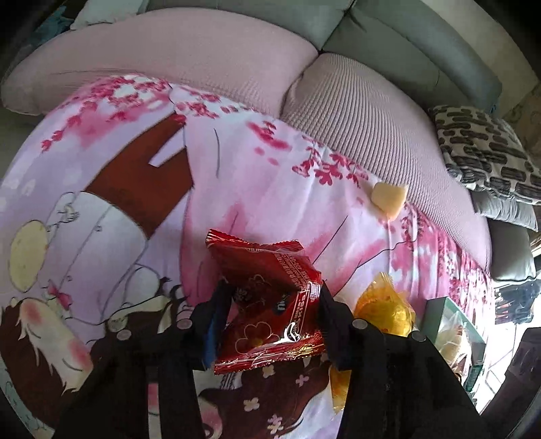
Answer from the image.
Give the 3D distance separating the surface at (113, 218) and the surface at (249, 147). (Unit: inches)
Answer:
5.2 in
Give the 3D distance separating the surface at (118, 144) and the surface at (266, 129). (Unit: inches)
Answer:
5.9 in
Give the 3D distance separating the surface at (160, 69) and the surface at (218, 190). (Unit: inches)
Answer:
10.3 in
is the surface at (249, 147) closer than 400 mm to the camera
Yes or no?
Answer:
Yes
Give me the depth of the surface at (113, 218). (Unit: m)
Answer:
0.118 m
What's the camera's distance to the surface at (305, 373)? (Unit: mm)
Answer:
133 mm
